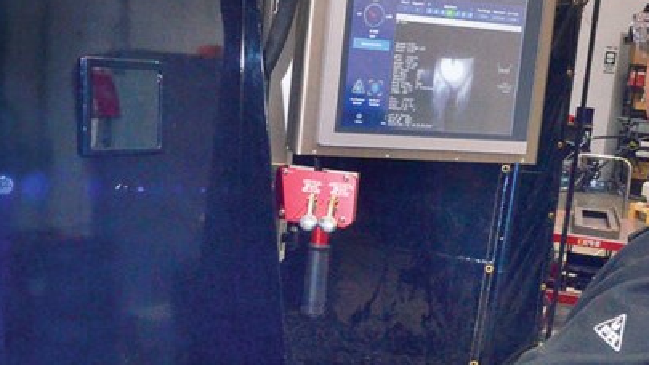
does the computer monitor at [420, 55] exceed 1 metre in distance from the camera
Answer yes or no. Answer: Yes
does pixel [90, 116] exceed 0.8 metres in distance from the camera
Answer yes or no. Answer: Yes
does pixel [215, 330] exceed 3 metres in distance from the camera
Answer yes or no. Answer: No
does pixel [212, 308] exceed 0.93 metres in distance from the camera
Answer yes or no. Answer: Yes
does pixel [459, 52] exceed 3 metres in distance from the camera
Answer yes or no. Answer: No
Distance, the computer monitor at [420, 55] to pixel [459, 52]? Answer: Around 9 centimetres.
